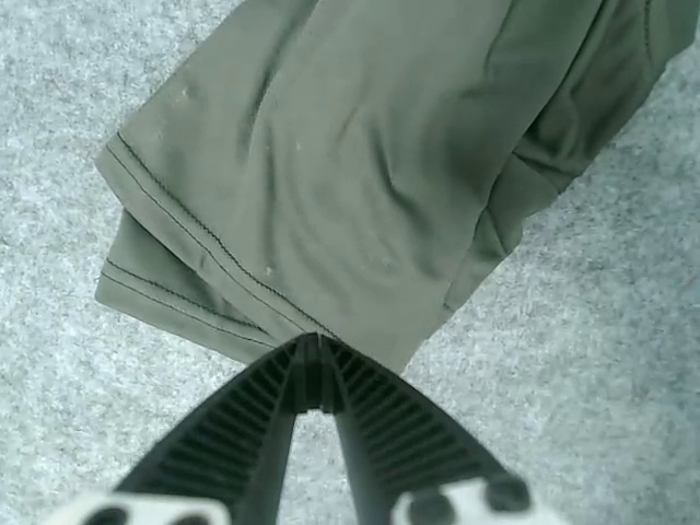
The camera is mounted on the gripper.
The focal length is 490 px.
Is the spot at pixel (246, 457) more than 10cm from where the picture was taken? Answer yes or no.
No.

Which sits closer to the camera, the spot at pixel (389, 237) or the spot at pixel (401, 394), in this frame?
The spot at pixel (401, 394).

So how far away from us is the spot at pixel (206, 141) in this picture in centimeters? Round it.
Looks like 20cm.

